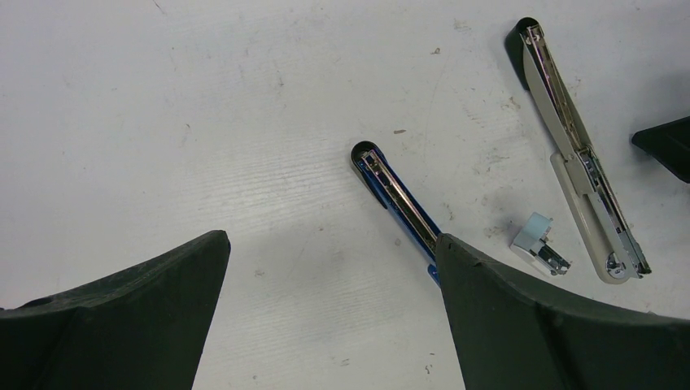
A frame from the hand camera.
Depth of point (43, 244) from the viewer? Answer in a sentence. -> Along the camera's viewing axis, point (43, 244) is 31.5 centimetres out.
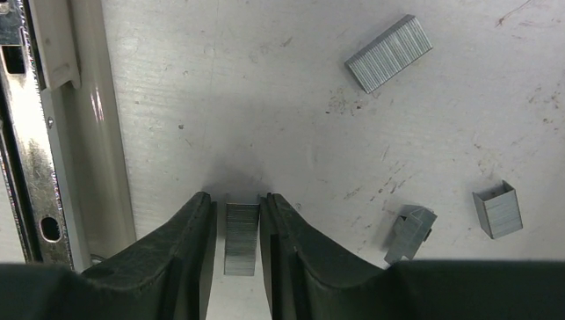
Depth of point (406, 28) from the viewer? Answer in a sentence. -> Along the camera's viewing axis, point (406, 28) is 12.3 centimetres out.
